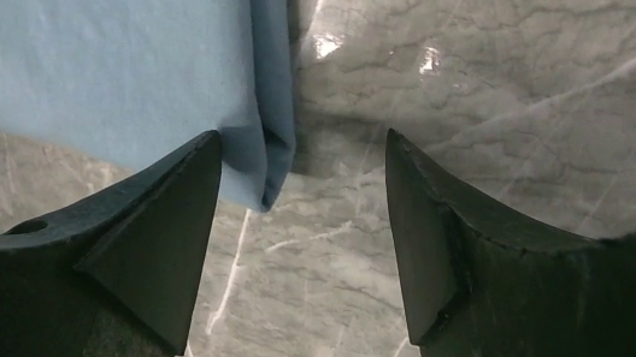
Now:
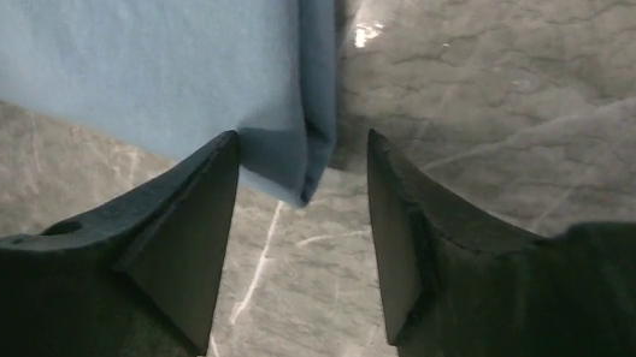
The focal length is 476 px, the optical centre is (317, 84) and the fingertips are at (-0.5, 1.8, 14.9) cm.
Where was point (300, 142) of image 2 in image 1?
[260, 150]
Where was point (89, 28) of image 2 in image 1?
[56, 48]
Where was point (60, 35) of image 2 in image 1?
[28, 56]
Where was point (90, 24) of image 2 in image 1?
[57, 44]
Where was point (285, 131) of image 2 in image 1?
[244, 139]
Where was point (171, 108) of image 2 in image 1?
[136, 123]
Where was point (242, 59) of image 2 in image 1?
[201, 73]
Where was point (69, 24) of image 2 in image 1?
[36, 45]
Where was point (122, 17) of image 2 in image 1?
[87, 37]
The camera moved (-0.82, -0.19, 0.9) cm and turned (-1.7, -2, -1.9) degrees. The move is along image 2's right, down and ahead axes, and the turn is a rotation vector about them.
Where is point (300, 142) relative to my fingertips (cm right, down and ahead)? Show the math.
Same point in image 1: (260, 150)
Lens distortion: small
Without the rotation = (260, 150) rotated by (1.7, 2, 1.9) degrees = (275, 134)
Disparity in x = 275 - 300 = -25 px
Pixels from centre = 275 - 317 = -42 px
Depth = (focal length * move right - pixels from centre * move ahead) / disparity = (476 * (-0.82) - (-42) * 0.9) / (-25) = (-390.32 - (-37.8)) / (-25) = -352.52 / (-25) = 14.1 cm
Right of the camera = (x - centre x) * depth / focal length = (300 - 317) * 14.1 / 476 = -0.5 cm
Down from the camera = (y - centre y) * depth / focal length = (142 - 84) * 14.1 / 476 = 1.7 cm
Offset = (right, down, depth) - fingertips = (-0.5, 1.7, 14.1) - (-0.5, 1.8, 14.9) = (0.0, -0.1, -0.8) cm
Would the fingertips close on that exact spot? yes
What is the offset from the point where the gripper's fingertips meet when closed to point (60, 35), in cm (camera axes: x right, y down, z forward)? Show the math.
Same point in image 1: (28, 56)
Lens distortion: small
Without the rotation = (28, 56) rotated by (1.7, 2, 1.9) degrees = (51, 33)
Disparity in x = 51 - 60 = -9 px, too small to triangulate
Estimated depth ≈ 19.3 cm
Right of the camera = (x - centre x) * depth / focal length = (60 - 317) * 19.3 / 476 = -10.4 cm
Down from the camera = (y - centre y) * depth / focal length = (35 - 84) * 19.3 / 476 = -2.0 cm
Offset = (right, down, depth) - fingertips = (-10.4, -2.0, 19.3) - (-0.5, 1.8, 14.9) = (-9.9, -3.8, 4.4) cm
Would the fingertips close on that exact spot? no
